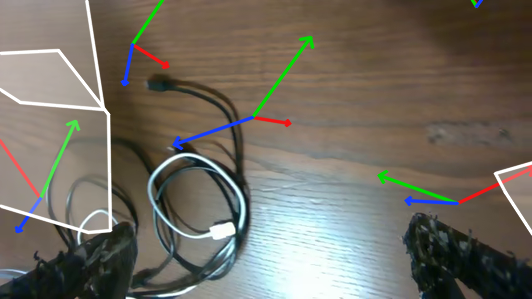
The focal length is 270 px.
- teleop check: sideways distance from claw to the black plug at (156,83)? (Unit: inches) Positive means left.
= +4.3
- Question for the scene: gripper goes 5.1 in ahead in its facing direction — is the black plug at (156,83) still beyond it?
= yes
